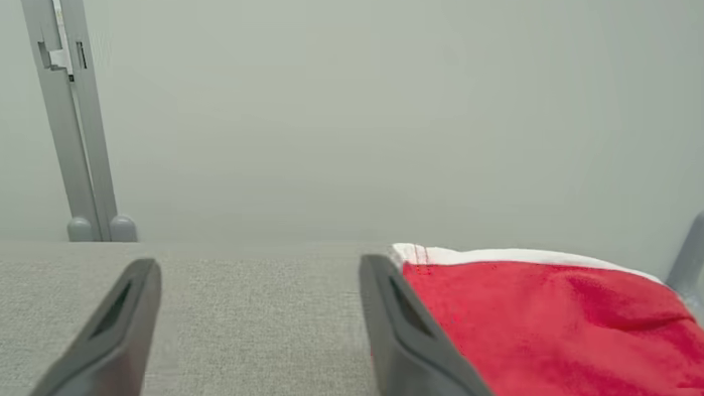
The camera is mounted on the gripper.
the surface at (x=170, y=352) depth (from camera): 289 mm
the surface at (x=532, y=108) depth (from camera): 781 mm
the surface at (x=26, y=67) depth (from camera): 612 mm
the surface at (x=622, y=347) depth (from camera): 255 mm
